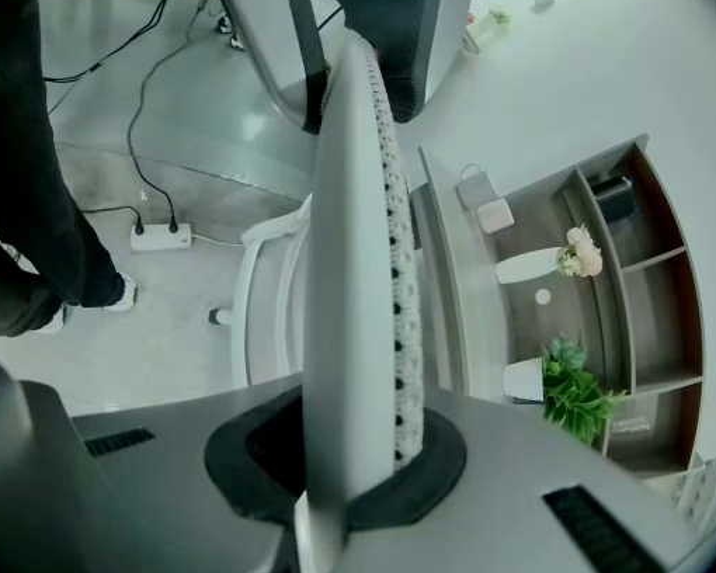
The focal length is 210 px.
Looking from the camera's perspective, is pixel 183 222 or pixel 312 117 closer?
pixel 312 117

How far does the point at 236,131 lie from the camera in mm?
559

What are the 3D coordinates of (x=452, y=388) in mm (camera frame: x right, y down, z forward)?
(189, 204, 388)

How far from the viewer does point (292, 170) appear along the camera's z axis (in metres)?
0.695

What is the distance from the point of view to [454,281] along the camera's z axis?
38.2cm

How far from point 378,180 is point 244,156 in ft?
2.472

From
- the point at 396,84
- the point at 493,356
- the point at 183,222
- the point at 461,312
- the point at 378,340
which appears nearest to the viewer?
the point at 378,340

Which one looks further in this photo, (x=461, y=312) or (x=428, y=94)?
(x=461, y=312)

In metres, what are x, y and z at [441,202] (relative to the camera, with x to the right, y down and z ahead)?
(0.181, -0.176, 0.419)

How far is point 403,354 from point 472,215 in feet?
2.051

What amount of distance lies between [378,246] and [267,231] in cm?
48.0

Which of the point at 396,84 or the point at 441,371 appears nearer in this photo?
the point at 396,84

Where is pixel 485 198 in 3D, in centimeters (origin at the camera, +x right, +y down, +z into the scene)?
(33.3, -22.2, 48.0)

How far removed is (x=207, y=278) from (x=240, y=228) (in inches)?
10.17

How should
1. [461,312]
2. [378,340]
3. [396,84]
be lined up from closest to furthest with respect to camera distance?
1. [378,340]
2. [396,84]
3. [461,312]

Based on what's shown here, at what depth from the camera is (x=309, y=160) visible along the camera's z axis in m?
0.751

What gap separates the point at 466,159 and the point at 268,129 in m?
0.852

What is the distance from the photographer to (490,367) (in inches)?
16.55

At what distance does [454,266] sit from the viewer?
386 millimetres

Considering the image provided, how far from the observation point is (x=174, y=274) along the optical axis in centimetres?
60.4

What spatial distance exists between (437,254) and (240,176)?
62.4 centimetres

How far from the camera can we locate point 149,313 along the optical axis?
52.7cm

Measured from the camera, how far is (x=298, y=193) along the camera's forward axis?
27.43 inches
